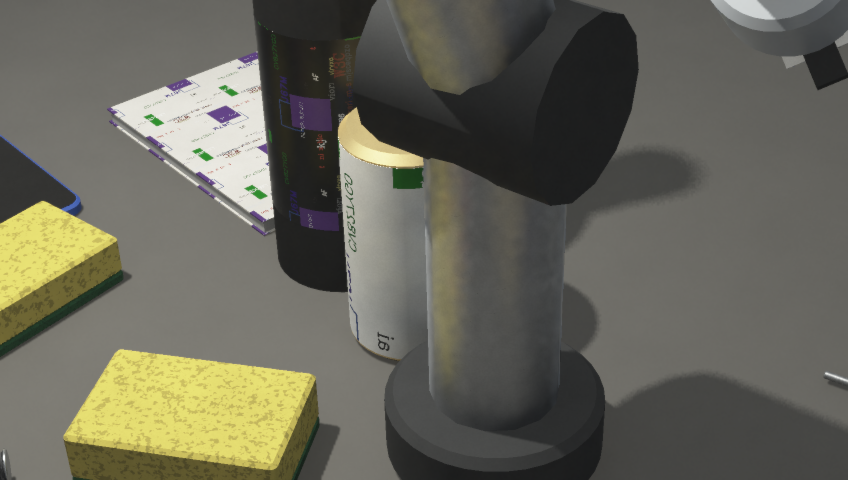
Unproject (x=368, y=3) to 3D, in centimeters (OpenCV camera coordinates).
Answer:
(-2.6, -11.2, 67.7)

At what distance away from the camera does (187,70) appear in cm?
97.8

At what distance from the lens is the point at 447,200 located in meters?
0.564

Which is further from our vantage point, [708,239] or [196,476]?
[708,239]

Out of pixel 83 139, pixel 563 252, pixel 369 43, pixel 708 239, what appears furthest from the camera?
pixel 83 139

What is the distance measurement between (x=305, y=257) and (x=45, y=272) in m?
0.134

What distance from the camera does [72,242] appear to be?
2.494ft

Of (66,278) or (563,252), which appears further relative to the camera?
(66,278)

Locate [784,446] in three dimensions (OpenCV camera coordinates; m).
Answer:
(0.167, 0.095, 0.661)

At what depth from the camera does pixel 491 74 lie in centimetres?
51.3

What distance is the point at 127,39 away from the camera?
101.8 cm

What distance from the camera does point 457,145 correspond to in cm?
53.5

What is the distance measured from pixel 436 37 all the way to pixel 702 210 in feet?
1.188

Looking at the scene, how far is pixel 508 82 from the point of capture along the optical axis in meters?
0.512

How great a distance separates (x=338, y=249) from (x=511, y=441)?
0.177m

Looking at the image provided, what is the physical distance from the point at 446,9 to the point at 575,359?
0.748 feet

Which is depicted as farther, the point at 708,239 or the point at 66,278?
the point at 708,239

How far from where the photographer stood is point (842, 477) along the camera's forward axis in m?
0.644

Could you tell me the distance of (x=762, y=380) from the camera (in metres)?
0.700

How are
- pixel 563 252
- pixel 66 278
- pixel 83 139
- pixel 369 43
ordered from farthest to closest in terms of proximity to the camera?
pixel 83 139 > pixel 66 278 > pixel 563 252 > pixel 369 43

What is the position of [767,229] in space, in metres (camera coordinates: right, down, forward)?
(0.194, -0.006, 0.806)

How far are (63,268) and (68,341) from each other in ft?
0.125

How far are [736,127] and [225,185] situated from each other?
0.321m
